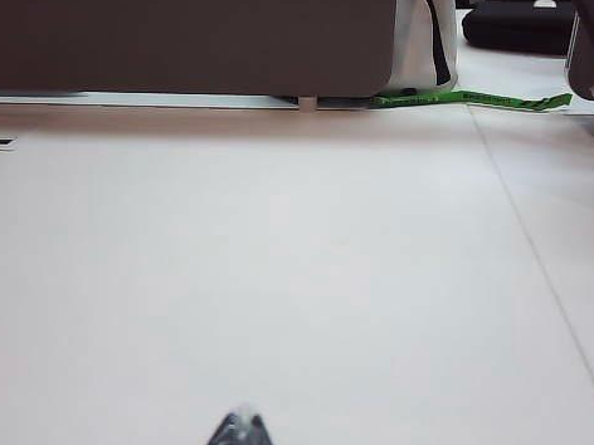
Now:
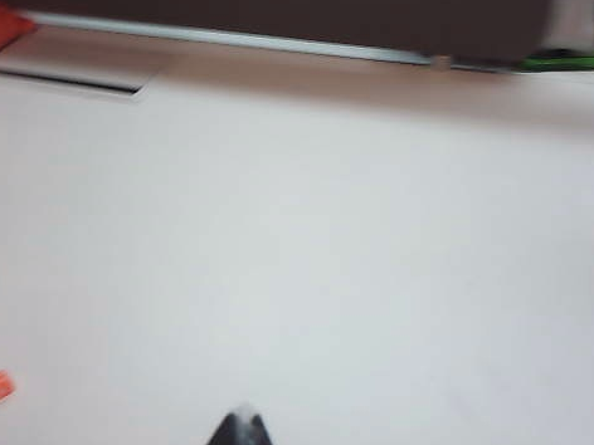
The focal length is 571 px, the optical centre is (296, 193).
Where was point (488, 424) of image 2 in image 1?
[372, 344]
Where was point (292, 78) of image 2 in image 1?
[170, 123]
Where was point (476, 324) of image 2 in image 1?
[354, 275]
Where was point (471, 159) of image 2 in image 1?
[339, 165]
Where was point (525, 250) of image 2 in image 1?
[393, 220]
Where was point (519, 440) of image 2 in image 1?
[401, 352]
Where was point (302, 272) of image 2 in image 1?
[184, 256]
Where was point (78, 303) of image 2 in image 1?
out of view
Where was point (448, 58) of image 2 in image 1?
[313, 100]
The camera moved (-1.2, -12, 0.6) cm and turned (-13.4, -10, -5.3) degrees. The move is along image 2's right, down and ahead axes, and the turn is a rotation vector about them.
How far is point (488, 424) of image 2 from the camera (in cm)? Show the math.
Same point in image 1: (372, 344)
Lens distortion: small
With the camera's turn undone = (372, 344) rotated by (13.4, 10, 5.3) degrees = (464, 221)
Shift in y = 221 - 424 = -203 px
Pixels from centre = 221 - 193 = 28 px
Depth = (focal length * move down - pixels from centre * move ahead) / shift = (571 * (-12) - 28 * 0.6) / (-203) = (-6852 - 16.8) / (-203) = -6868.8 / (-203) = 33.8 cm
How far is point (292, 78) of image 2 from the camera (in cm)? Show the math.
Same point in image 1: (170, 123)
Lens distortion: small
With the camera's turn undone = (170, 123) rotated by (13.4, 10, 5.3) degrees = (281, -23)
Shift in y = -23 - 78 = -101 px
Pixels from centre = -23 - 193 = -216 px
Depth = (focal length * move down - pixels from centre * move ahead) / shift = (571 * (-12) - (-216) * 0.6) / (-101) = (-6852 - (-129.6)) / (-101) = -6722.4 / (-101) = 66.6 cm
